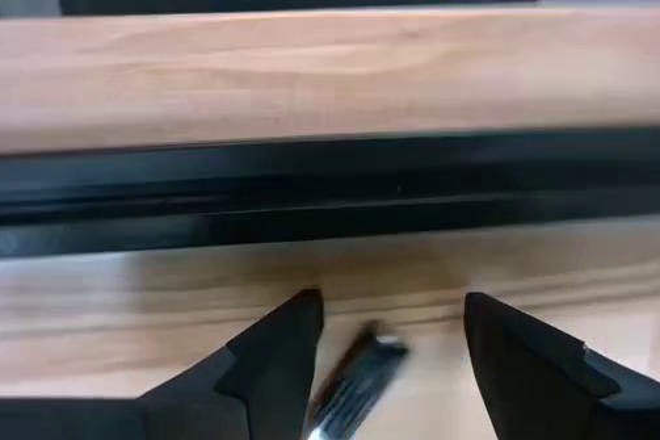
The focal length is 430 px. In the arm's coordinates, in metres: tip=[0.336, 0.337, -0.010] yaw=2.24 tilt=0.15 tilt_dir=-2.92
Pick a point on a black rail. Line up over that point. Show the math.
Black rail: at (328, 184)
Spot straight below the gripper: (397, 314)
Error right in the image ≈ -0.017 m
Error up in the image ≈ 0.035 m
Image right, in the arm's axes = (cos(yaw), sin(yaw)) = (cos(2.24), sin(2.24)) = (-0.620, 0.784)
Image up, in the arm's axes = (-sin(yaw), cos(yaw)) = (-0.784, -0.620)
Move = error right × image right + error up × image up = -0.017 × (-0.620, 0.784) + 0.035 × (-0.784, -0.620) = (-0.017, -0.035) m
Goal = tip + move = (0.336, 0.337) + (-0.017, -0.035) = (0.319, 0.302) m
Length of the move = √((-0.017)² + (-0.035)²) = 0.039 m
Lined up to begin with (within 0.02 m)? 0.039 ≥ 0.02, so no
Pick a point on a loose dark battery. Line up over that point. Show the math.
Loose dark battery: at (354, 393)
Spot straight below the gripper: (397, 314)
Error right in the image ≈ -0.011 m
Error up in the image ≈ -0.018 m
Image right, in the arm's axes = (cos(yaw), sin(yaw)) = (cos(2.24), sin(2.24)) = (-0.620, 0.784)
Image up, in the arm's axes = (-sin(yaw), cos(yaw)) = (-0.784, -0.620)
Move = error right × image right + error up × image up = -0.011 × (-0.620, 0.784) + (-0.018) × (-0.784, -0.620) = (0.021, 0.003) m
Goal = tip + move = (0.336, 0.337) + (0.021, 0.003) = (0.357, 0.340) m
Length of the move = √(0.021² + 0.003²) = 0.021 m
Lined up to begin with (within 0.02 m)? 0.021 ≥ 0.02, so no
